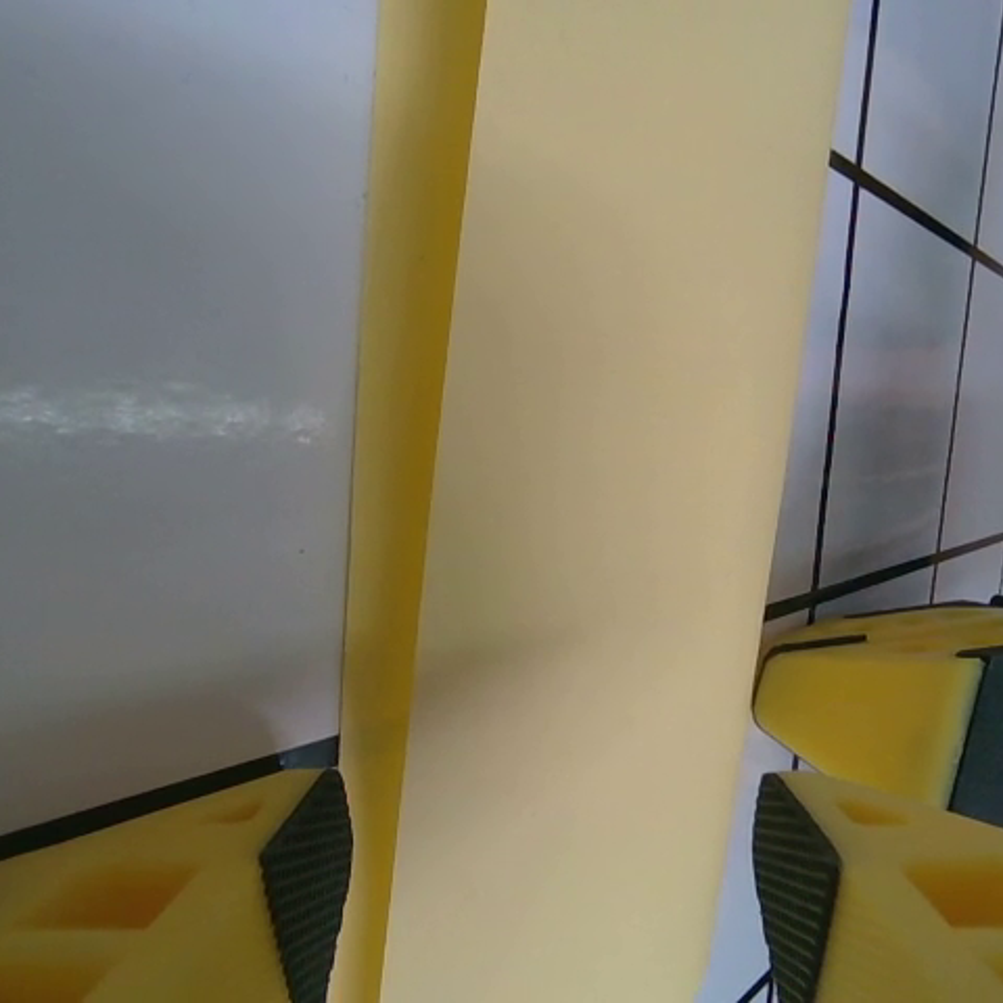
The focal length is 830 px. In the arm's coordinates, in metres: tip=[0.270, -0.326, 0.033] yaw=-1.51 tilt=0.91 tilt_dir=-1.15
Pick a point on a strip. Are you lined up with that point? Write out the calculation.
Strip: pixel (586, 481)
Going straight down, the gripper lands at: (459, 766)
Error right in the picture ≈ 0.022 m
Error up in the picture ≈ 0.034 m
Picture right, in the arm's axes = (cos(yaw), sin(yaw)) = (cos(-1.51), sin(-1.51)) = (0.061, -0.998)
Picture up, in the arm's axes = (-sin(yaw), cos(yaw)) = (0.998, 0.061)
Move = error right · picture right + error up · picture up = 0.022 · (0.061, -0.998) + 0.034 · (0.998, 0.061) = (0.035, -0.020) m
Goal = tip + move = (0.270, -0.326) + (0.035, -0.020) = (0.305, -0.346) m
Distance to move = √(0.035² + (-0.020)²) = 0.040 m
Lined up (within 0.02 m)? 0.040 ≥ 0.02, so no
